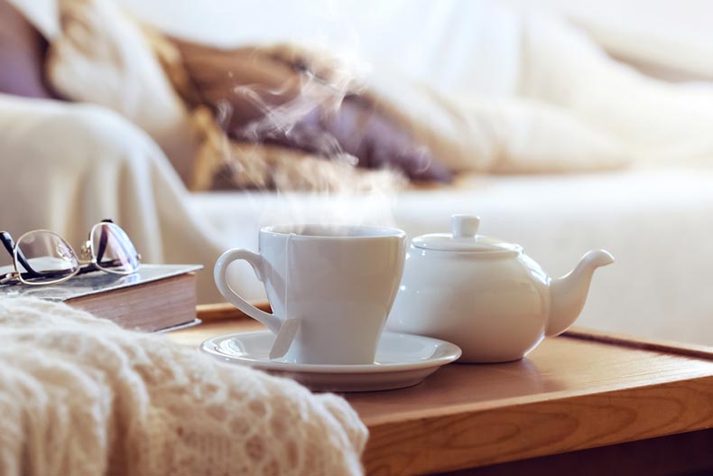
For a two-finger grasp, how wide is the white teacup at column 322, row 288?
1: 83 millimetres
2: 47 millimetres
1
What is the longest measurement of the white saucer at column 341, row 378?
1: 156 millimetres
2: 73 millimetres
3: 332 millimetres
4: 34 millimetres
1
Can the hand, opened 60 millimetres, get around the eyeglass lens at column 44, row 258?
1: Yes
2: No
1
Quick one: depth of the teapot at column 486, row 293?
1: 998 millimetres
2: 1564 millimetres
1
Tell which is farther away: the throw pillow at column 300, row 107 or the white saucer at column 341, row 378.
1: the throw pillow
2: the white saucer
1
